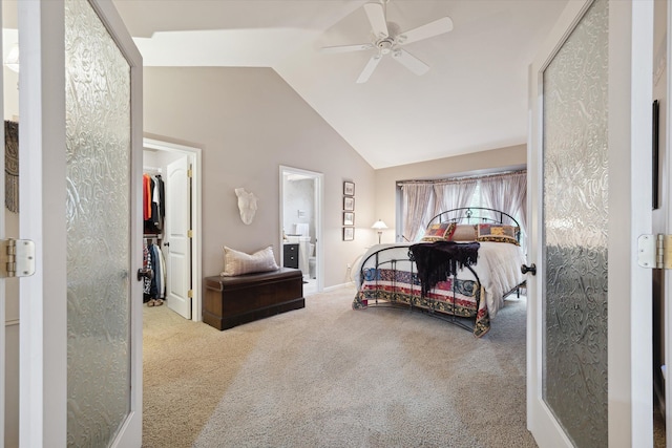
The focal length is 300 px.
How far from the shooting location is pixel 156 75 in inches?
121

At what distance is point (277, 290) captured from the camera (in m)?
3.66

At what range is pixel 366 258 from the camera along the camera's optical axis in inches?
152

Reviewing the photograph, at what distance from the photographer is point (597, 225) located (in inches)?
39.6

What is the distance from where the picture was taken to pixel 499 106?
3.80m

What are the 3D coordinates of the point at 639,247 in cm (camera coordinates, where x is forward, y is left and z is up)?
(75, -76, -6)

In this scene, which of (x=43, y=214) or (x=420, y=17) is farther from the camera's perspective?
(x=420, y=17)

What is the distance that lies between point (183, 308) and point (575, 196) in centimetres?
380

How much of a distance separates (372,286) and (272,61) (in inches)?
119

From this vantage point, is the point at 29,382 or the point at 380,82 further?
the point at 380,82

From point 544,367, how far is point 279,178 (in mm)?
3569

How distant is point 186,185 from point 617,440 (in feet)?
12.5

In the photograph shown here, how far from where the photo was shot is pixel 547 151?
55.9 inches

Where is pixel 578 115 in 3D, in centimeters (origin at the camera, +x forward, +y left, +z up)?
(115, -93, 41)

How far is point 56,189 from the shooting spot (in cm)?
78

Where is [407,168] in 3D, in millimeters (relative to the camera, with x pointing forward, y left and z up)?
(5742, -1374, 1063)

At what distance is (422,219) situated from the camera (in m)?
5.77

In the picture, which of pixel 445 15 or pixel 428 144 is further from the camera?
pixel 428 144

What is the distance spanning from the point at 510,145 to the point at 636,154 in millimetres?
4322

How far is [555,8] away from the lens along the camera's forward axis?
2510 millimetres

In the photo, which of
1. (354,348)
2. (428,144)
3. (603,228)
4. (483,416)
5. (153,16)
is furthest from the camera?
(428,144)

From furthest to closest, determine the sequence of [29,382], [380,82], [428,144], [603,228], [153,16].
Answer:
[428,144] > [380,82] > [153,16] > [603,228] > [29,382]

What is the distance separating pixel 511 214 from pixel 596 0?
4.47 m
